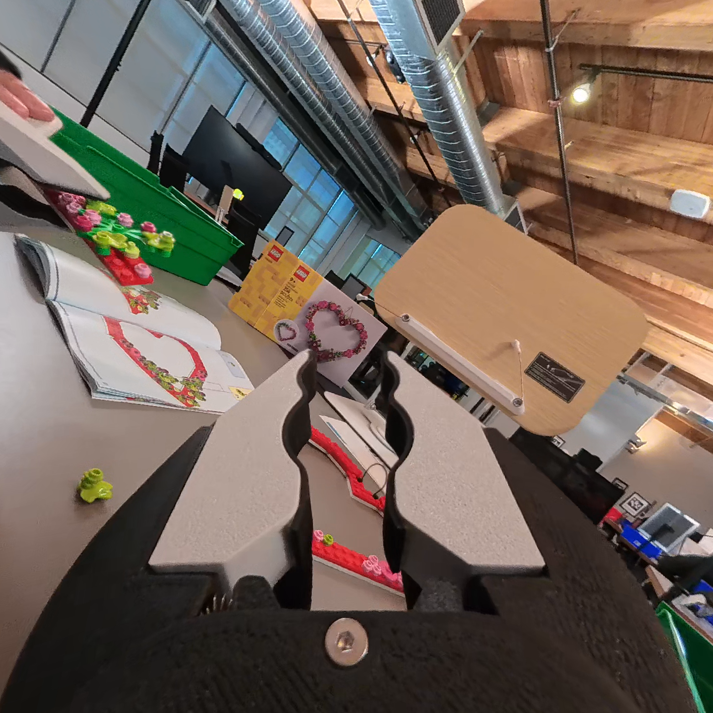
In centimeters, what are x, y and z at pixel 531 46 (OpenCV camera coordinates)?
(143.7, -253.6, 332.3)

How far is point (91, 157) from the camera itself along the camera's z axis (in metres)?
0.41

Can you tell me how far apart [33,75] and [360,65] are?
13.851 ft

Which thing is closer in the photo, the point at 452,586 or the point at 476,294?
the point at 452,586

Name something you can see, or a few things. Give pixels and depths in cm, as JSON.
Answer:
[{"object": "open instruction booklet", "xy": [139, 342], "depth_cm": 31.3}]

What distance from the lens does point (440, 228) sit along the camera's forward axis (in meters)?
0.60

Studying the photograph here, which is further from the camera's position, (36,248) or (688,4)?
(688,4)

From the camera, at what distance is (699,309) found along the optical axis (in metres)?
4.67

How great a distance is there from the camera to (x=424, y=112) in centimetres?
349.9

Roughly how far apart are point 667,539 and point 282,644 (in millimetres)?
3713

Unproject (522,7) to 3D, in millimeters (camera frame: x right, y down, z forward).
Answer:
(1119, -2354, 2755)

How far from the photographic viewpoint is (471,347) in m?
0.53

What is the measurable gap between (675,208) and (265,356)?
383.8 cm

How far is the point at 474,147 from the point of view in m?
3.62

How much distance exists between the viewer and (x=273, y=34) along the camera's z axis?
487.0cm

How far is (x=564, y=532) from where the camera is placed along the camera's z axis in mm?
67

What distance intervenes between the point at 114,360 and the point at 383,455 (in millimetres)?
332

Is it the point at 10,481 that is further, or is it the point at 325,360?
the point at 325,360
